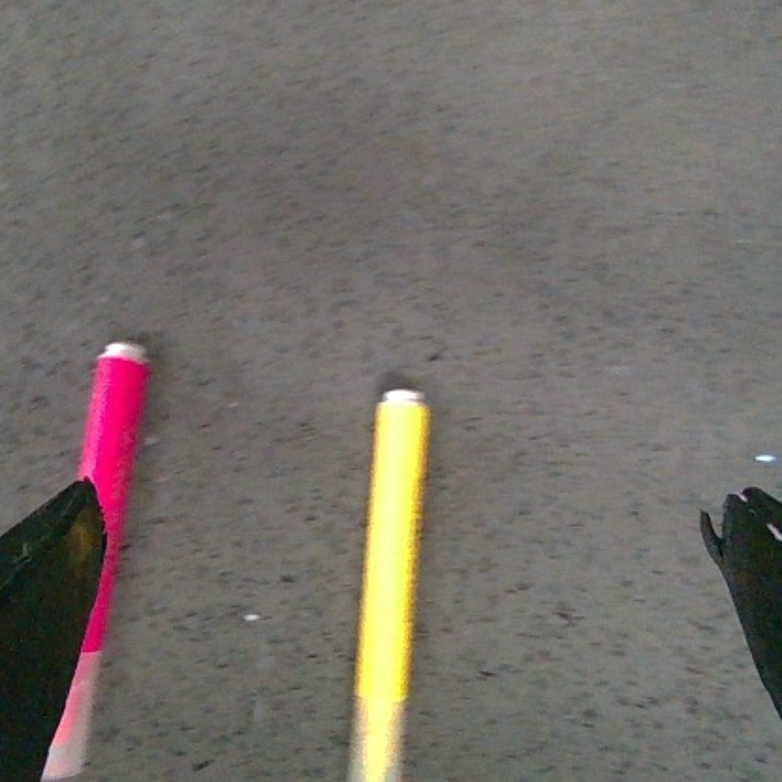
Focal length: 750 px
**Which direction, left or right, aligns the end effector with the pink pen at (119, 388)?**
left

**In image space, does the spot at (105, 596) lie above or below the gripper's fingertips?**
below

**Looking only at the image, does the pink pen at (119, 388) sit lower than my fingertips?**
no

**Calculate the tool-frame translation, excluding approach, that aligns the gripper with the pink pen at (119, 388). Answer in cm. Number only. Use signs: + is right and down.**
-8.3, 7.3

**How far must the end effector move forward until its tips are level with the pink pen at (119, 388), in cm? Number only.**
13.7

